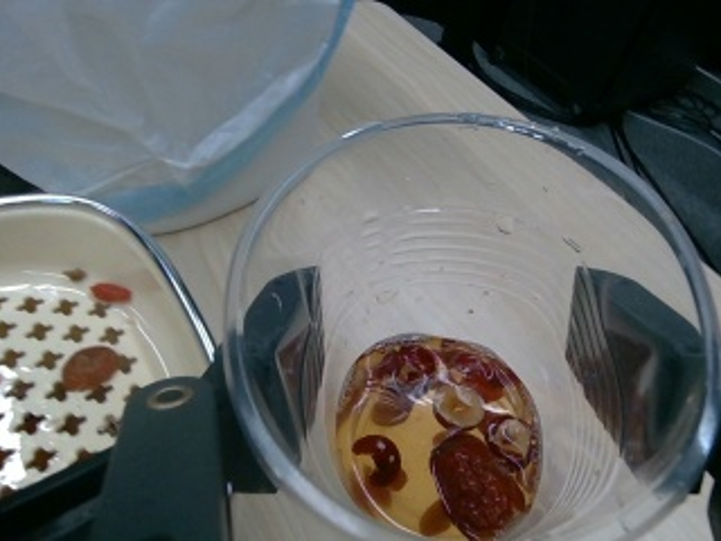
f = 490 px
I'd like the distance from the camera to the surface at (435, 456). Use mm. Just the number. 91
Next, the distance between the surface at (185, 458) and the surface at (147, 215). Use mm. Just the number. 281
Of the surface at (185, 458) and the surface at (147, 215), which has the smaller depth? surface at (185, 458)
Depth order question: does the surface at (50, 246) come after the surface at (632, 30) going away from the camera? No
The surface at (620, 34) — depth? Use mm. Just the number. 1429
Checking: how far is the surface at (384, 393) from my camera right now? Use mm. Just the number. 100
